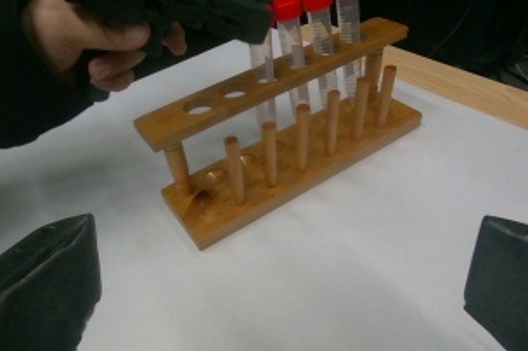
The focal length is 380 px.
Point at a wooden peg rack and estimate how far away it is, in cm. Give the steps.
Position in the image: (220, 197)
Edge pixels: (174, 181), (392, 88)
Apparent span = √((392 − 174)² + (181 − 88)²) = 237 px
Actual span ≈ 19.3 cm
Distance = focal length × actual span ÷ apparent span = 380 × 19.3 ÷ 237 = 30.9 cm
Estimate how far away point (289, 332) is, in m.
0.232
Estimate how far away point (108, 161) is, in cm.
37.8
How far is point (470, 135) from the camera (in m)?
0.339
